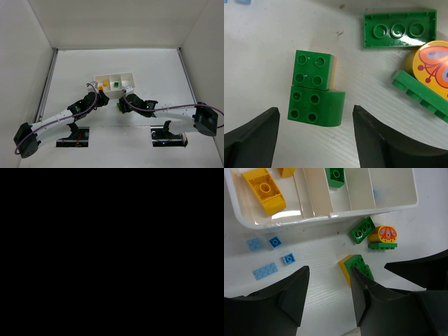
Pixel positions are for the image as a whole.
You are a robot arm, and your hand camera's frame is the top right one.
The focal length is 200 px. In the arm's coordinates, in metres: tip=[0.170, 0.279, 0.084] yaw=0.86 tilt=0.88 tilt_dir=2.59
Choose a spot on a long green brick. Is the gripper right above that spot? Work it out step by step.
Long green brick: at (399, 29)
Where the gripper would land: (322, 106)
Offset right in the picture ≈ 0.068 m
Offset up in the picture ≈ 0.069 m
Picture right, in the arm's axes = (cos(yaw), sin(yaw)) = (cos(0.86), sin(0.86)) = (0.652, 0.758)
Picture up, in the arm's axes = (-sin(yaw), cos(yaw)) = (-0.758, 0.652)
Move = offset right · picture right + offset up · picture up = 0.068 · (0.652, 0.758) + 0.069 · (-0.758, 0.652) = (-0.008, 0.097) m
Goal = tip + move = (0.170, 0.279) + (-0.008, 0.097) = (0.162, 0.376) m
Length of the move = √((-0.008)² + 0.097²) = 0.097 m
Lined up (within 0.02 m)? 0.097 ≥ 0.02, so no
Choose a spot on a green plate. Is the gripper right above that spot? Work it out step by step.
Green plate: at (428, 99)
Where the gripper would land: (322, 106)
Offset right in the picture ≈ 0.086 m
Offset up in the picture ≈ 0.006 m
Picture right, in the arm's axes = (cos(yaw), sin(yaw)) = (cos(0.86), sin(0.86)) = (0.652, 0.758)
Picture up, in the arm's axes = (-sin(yaw), cos(yaw)) = (-0.758, 0.652)
Move = offset right · picture right + offset up · picture up = 0.086 · (0.652, 0.758) + 0.006 · (-0.758, 0.652) = (0.052, 0.069) m
Goal = tip + move = (0.170, 0.279) + (0.052, 0.069) = (0.222, 0.348) m
Length of the move = √(0.052² + 0.069²) = 0.086 m
Lined up (within 0.02 m)? 0.086 ≥ 0.02, so no
